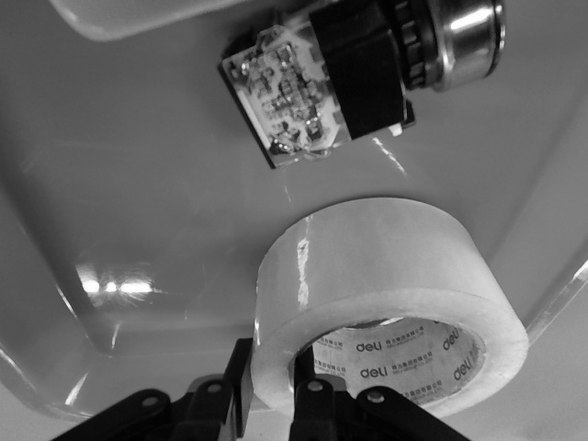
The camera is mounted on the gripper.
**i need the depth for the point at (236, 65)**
approx. 89 mm

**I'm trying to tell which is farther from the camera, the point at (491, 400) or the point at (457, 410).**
the point at (491, 400)

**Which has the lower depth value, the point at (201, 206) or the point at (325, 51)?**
the point at (325, 51)

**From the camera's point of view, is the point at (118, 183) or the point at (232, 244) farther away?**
the point at (232, 244)

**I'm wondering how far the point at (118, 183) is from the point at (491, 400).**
approx. 362 mm

